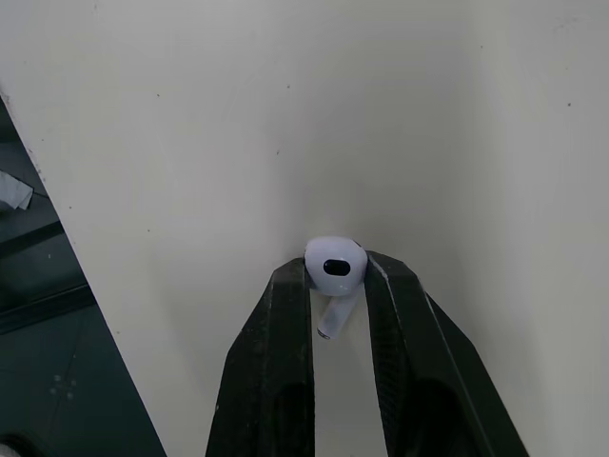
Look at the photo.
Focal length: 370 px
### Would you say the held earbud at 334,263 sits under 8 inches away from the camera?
yes

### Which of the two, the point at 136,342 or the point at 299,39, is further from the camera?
the point at 136,342

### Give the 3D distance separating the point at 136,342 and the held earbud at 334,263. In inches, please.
about 2.9 inches

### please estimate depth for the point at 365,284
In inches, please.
about 3.7 inches

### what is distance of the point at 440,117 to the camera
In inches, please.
about 3.9 inches

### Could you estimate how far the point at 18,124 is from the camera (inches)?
about 4.0 inches

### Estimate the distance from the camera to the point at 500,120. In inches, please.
about 3.9 inches

